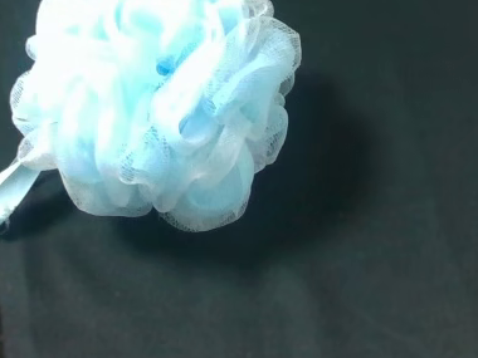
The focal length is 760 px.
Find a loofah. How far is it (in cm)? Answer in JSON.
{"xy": [159, 111], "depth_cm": 36.2}
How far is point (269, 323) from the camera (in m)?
0.387
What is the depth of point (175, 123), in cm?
35.9
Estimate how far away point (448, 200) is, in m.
0.432
